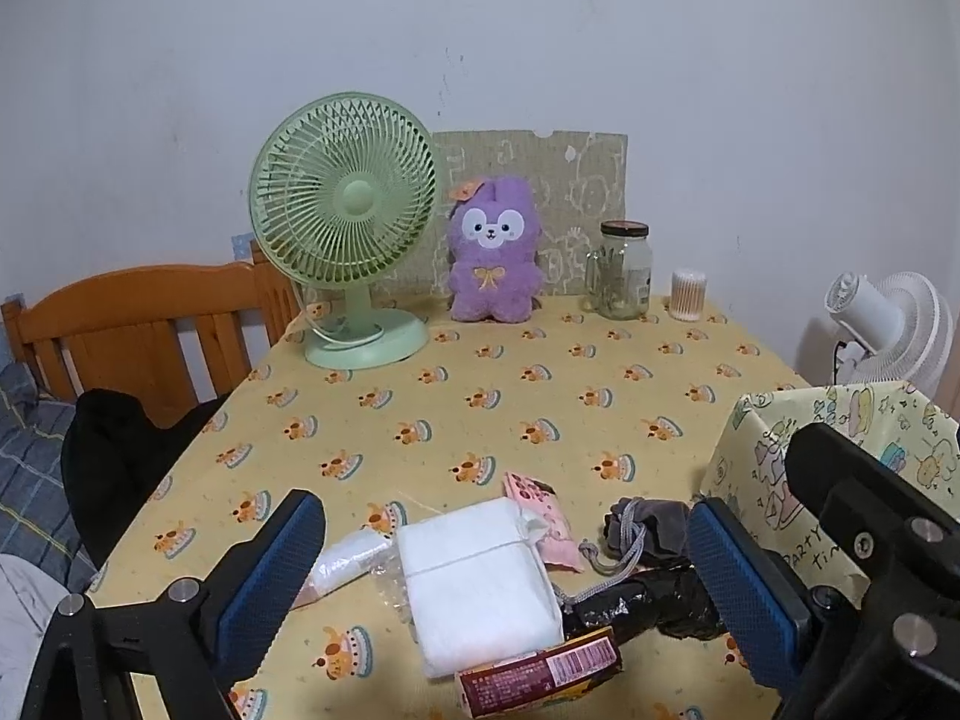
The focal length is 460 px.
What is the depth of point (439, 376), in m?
0.524
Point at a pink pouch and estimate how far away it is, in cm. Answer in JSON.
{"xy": [557, 549], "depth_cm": 27.7}
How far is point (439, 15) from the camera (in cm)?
55.9
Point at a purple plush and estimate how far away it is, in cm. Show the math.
Location: (495, 277)
Edge pixels: (451, 250), (536, 248)
Size in the image = √((536 - 451)² + (250 - 248)²) = 85 px
Real size ≈ 12.4 cm
Depth = focal length · real size / size in the image = 460 · 12.4 / 85 = 67.1 cm
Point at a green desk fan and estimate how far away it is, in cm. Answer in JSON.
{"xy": [342, 186], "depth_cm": 41.2}
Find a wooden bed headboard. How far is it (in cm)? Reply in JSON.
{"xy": [115, 320], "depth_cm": 70.0}
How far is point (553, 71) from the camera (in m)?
0.612
